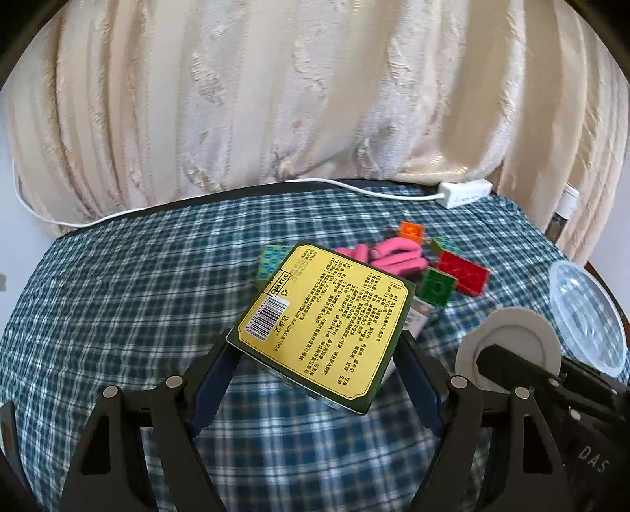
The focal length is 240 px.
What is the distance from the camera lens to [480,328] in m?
0.106

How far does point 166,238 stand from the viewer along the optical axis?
331 millimetres

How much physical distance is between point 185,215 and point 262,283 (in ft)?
0.809

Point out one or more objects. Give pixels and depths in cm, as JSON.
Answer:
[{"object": "cream curtain", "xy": [315, 99], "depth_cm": 34.1}, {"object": "green-and-gold carton", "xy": [327, 319], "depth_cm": 9.8}, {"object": "plaid tablecloth", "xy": [118, 307], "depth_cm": 22.5}]

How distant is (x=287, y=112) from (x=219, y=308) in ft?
1.081

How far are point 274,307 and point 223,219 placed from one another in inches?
11.92

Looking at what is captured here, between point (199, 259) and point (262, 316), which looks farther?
point (199, 259)

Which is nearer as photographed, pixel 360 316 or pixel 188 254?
pixel 360 316

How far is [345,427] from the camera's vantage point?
15.2cm

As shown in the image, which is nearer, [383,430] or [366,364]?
[366,364]

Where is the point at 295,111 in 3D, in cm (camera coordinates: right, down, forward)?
(-3.4, -26.5, 35.0)

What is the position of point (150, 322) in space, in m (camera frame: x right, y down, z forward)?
(-0.181, 0.060, 0.216)

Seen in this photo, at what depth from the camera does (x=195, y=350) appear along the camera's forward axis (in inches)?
7.74

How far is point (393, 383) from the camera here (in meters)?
0.177

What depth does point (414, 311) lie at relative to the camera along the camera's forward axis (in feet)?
0.687

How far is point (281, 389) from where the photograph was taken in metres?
0.175

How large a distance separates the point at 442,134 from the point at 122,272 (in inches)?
25.02

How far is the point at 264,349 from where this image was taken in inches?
3.62
